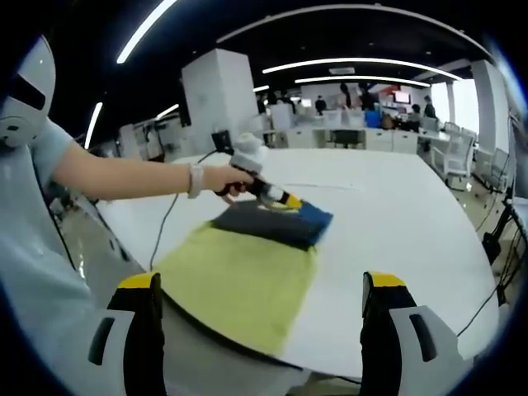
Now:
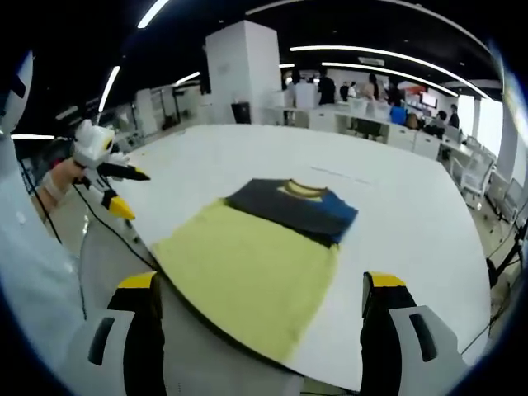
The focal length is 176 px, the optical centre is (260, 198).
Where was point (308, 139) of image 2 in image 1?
[288, 158]
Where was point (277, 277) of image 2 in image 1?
[261, 282]
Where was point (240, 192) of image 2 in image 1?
[224, 214]
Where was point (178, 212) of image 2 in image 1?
[170, 238]
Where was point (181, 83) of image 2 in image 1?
[161, 117]
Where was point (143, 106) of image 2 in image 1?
[128, 141]
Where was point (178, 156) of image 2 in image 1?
hidden
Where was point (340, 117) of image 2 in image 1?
[317, 132]
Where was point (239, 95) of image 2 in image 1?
[219, 124]
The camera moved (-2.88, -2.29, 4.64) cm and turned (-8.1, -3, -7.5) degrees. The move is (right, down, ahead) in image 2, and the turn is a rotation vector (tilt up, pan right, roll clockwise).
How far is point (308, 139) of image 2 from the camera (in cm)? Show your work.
In image 1: (288, 158)
Lens distortion: small
Without the rotation = (288, 158) rotated by (8.1, 3, 7.5) degrees = (306, 135)
Shift in y = 135 - 139 = -4 px, too small to triangulate
Depth by eye: about 96.1 cm
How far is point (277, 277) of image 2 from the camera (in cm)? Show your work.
In image 1: (261, 282)
Lens distortion: too large to triangulate
Depth by eye: about 28.6 cm
